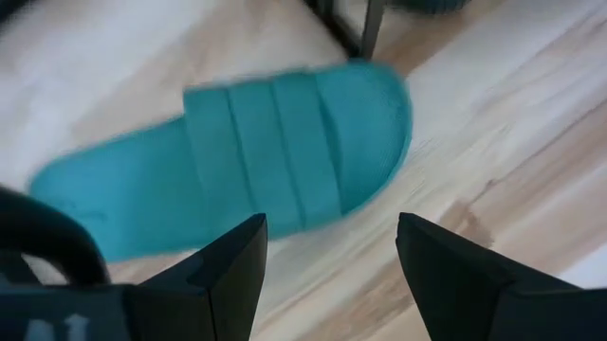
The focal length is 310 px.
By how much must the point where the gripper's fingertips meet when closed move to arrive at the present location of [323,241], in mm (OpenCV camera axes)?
(3, 30, 115)

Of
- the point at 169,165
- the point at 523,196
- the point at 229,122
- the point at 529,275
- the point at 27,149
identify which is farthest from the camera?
the point at 27,149

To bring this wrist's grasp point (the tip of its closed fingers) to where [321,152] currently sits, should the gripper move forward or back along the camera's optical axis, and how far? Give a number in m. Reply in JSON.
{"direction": "forward", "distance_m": 0.063}

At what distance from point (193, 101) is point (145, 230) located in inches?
3.61

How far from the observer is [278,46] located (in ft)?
0.750

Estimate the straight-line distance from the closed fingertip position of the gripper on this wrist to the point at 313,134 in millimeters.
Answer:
75

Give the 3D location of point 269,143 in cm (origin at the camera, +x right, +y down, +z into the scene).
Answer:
(-1.9, -1.7, 16.8)

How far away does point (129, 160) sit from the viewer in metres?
0.195

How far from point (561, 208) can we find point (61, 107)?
380mm

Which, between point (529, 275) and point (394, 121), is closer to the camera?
point (529, 275)

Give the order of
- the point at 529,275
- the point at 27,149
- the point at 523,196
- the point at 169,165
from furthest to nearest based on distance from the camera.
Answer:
the point at 27,149
the point at 523,196
the point at 169,165
the point at 529,275

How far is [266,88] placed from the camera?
0.170 meters

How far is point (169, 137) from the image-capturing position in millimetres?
191

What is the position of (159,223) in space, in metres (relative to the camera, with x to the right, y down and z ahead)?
(-0.092, 0.031, 0.192)

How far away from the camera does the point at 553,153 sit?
0.215 meters

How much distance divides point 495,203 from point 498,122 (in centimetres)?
5.8

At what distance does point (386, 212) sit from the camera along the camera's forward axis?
8.73 inches

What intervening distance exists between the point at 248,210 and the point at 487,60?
0.651ft

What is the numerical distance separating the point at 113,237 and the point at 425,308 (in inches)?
7.68

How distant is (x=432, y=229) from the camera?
8.7cm

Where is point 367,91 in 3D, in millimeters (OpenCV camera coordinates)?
(40, -53, 197)

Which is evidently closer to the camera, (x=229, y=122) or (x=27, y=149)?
(x=229, y=122)

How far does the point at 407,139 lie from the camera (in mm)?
197

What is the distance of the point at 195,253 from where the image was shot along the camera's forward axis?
7.4 centimetres

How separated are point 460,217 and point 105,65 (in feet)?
0.948

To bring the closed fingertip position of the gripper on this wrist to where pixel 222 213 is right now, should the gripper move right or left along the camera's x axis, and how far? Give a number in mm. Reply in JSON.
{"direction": "left", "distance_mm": 55}

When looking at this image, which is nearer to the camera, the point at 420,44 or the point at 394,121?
the point at 394,121
